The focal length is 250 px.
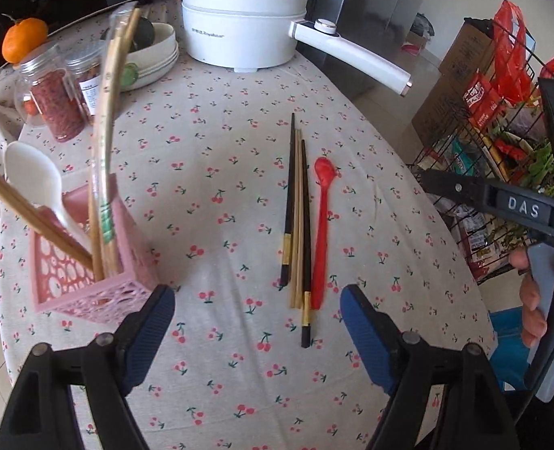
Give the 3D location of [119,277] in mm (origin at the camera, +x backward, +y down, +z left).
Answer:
(-111, 28, 83)

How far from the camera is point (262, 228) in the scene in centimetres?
25.1

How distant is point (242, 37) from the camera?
0.303m

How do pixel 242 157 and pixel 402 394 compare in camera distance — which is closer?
pixel 402 394

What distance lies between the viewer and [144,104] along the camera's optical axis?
0.301m

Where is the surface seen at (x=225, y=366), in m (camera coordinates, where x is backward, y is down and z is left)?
(-0.184, 0.121, 0.042)

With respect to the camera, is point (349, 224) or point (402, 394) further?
point (349, 224)

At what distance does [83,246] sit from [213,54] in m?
0.359

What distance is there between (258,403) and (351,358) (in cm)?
9.5

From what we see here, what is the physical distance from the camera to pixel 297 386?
0.610 ft

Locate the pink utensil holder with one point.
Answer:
(89,282)

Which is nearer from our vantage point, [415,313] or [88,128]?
[415,313]

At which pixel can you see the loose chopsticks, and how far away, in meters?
(297, 227), 0.254 meters

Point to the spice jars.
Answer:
[54, 98]

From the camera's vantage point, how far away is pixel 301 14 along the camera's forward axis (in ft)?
0.999

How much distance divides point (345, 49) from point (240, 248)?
1.087 feet

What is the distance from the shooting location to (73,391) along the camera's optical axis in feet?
0.436

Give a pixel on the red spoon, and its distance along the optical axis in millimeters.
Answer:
(322,227), 263 millimeters

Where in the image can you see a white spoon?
(35, 179)

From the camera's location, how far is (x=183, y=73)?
0.350 m

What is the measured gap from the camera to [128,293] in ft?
0.450

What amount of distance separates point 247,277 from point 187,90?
301mm

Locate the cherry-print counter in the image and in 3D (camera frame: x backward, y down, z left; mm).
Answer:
(226, 393), at (-173, 143, 40)
